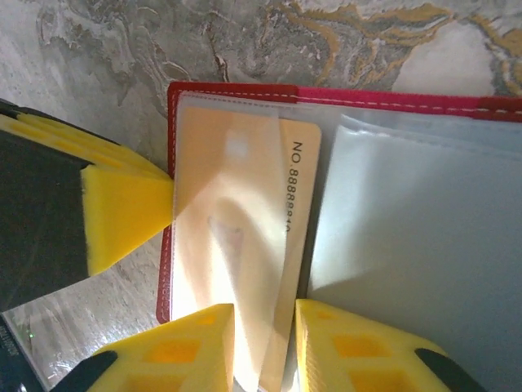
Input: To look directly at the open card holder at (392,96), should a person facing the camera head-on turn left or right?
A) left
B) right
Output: A)
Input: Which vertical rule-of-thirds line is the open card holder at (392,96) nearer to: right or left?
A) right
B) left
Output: A)
